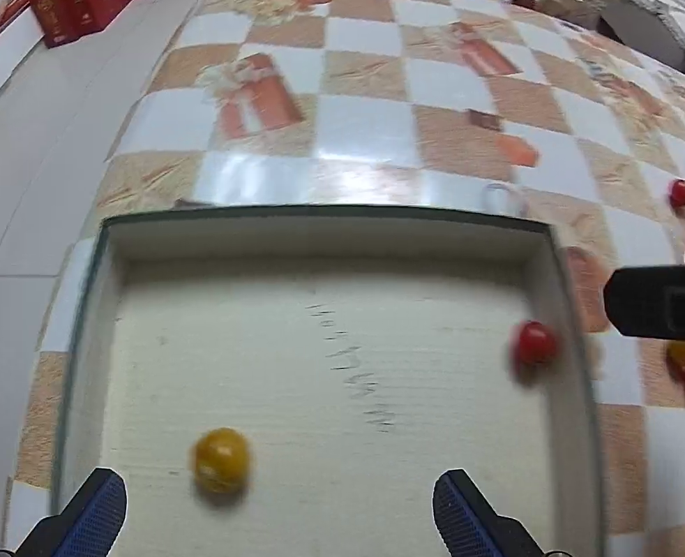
What's the depth to the point at (138, 221)?
a. 10.1 centimetres
b. 17.3 centimetres
b. 17.3 centimetres
Who's farther from the camera here, the point at (44, 534) or the point at (627, 402)?
a. the point at (627, 402)
b. the point at (44, 534)
a. the point at (627, 402)
Verify: the point at (20, 137) has smaller depth from the camera than the point at (95, 411).
a. Yes
b. No
b. No
Depth reading at the point at (175, 392)?
a. 9.1 centimetres
b. 5.0 centimetres
c. 16.7 centimetres
c. 16.7 centimetres
Could you tell me how far apart the point at (95, 411) and the point at (44, 534) really are?
a. 5.1 centimetres
b. 10.1 centimetres
b. 10.1 centimetres
Camera distance of the point at (582, 486)?
a. 90.4 centimetres
b. 26.5 centimetres
c. 48.9 centimetres
d. 14.4 centimetres
d. 14.4 centimetres
Please compute the straight-line distance between the point at (138, 221) and the point at (627, 402).
a. 107.3 centimetres
b. 66.5 centimetres
c. 41.2 centimetres
d. 25.5 centimetres
d. 25.5 centimetres
